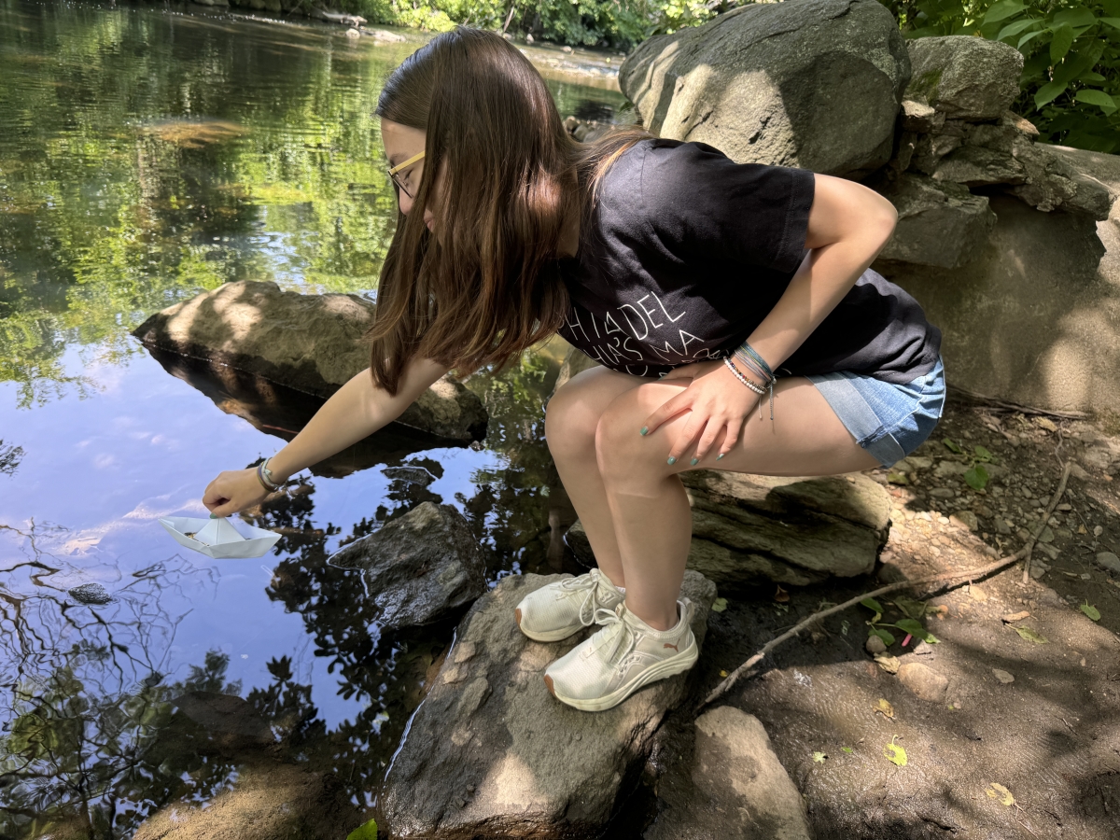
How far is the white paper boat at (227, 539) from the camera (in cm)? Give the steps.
Opposite edges: (169, 533), (280, 536)
Physical size ≈ 24.5 cm
Size in the image = √((280 - 169)² + (536 - 533)²) = 111 px
Focal length ≈ 760 px
Depth = focal length · physical size / size in the image = 760 · 24.5 / 111 = 167.7 cm
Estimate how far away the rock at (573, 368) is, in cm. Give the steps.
Opposite edges: (552, 391), (597, 362)
Physical size ≈ 22.3 cm
Size in the image = √((597 - 552)² + (391 - 362)²) = 54 px
Depth = focal length · physical size / size in the image = 760 · 22.3 / 54 = 313.9 cm
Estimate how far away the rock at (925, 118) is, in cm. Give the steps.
Opposite edges: (899, 116), (945, 116)
Physical size ≈ 17.8 cm
Size in the image = 945 - 899 = 46 px
Depth = focal length · physical size / size in the image = 760 · 17.8 / 46 = 294.1 cm
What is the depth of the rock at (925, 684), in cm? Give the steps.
Opposite edges: (898, 668), (945, 695)
Physical size ≈ 13.9 cm
Size in the image = √((945 - 898)² + (695 - 668)²) = 54 px
Depth = focal length · physical size / size in the image = 760 · 13.9 / 54 = 195.6 cm
